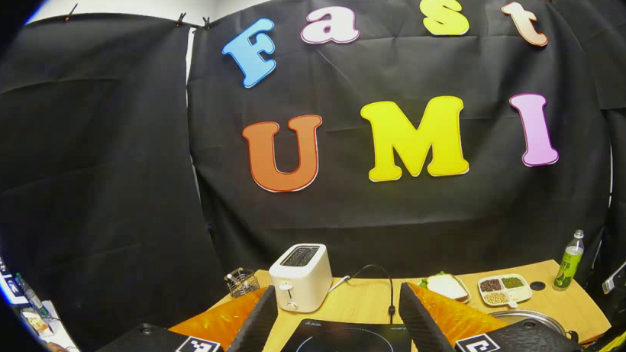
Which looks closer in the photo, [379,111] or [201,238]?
[379,111]

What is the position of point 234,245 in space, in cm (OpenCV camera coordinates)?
(-34.0, 32.9, 96.5)

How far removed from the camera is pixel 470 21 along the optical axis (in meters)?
0.613

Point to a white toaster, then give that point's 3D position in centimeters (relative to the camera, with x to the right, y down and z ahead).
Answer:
[301, 276], at (-3.5, 27.9, 55.6)

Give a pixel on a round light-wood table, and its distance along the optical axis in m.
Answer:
(369, 298), 0.611 m

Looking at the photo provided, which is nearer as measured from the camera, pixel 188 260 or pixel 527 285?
pixel 527 285

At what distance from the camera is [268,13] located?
845mm

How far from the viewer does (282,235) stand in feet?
2.943

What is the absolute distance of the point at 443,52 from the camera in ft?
2.203

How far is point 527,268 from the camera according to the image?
501 millimetres

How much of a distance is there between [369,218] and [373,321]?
39.4cm

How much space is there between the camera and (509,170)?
62.8 centimetres

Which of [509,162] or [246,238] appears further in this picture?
[246,238]

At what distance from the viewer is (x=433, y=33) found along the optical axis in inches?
26.55

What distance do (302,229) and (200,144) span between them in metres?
0.596

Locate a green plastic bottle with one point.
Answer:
[570,260]

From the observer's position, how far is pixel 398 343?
36.3cm

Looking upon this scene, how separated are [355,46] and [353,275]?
0.927 m

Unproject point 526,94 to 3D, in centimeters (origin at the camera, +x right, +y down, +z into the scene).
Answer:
(74.3, -34.8, 57.1)

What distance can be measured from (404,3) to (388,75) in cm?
40.1
